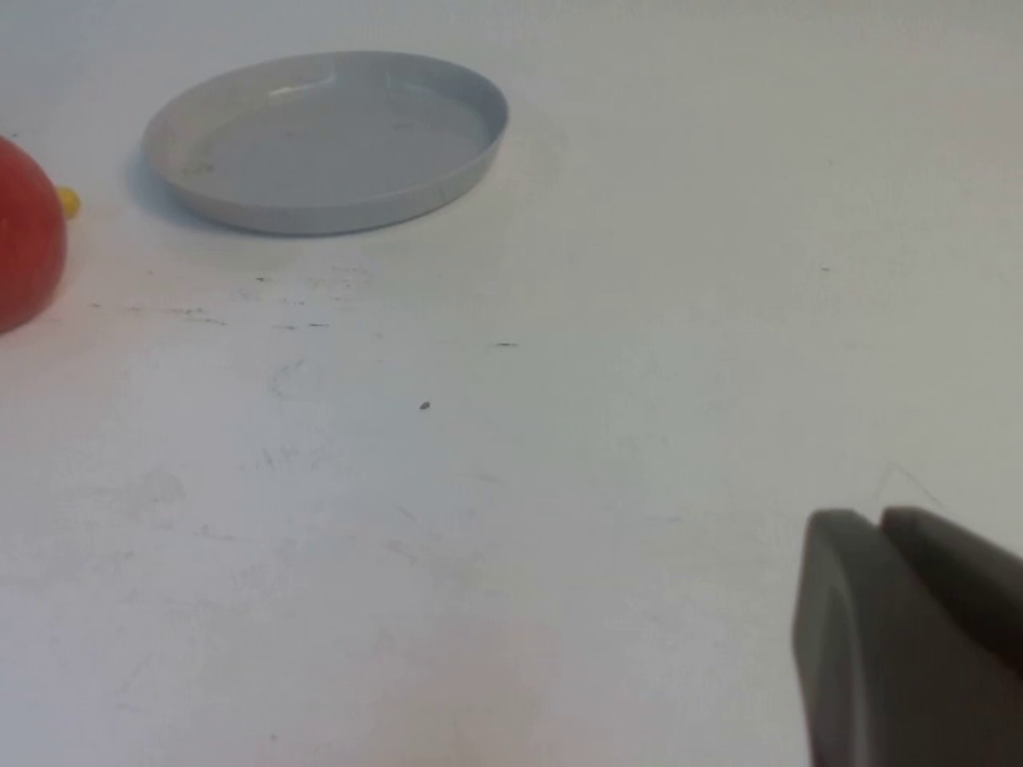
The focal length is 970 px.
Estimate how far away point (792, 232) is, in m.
0.429
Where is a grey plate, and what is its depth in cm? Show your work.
Pixel: (326, 139)
Opposite edges: (141, 161), (505, 128)
Apparent span = sqrt((505 - 141)**2 + (161 - 128)**2) = 365 px
True span ~ 17.8 cm
Depth = focal length * true span / apparent span = 970 * 17.8 / 365 = 47.3 cm
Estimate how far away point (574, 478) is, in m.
0.316
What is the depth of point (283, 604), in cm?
28.1
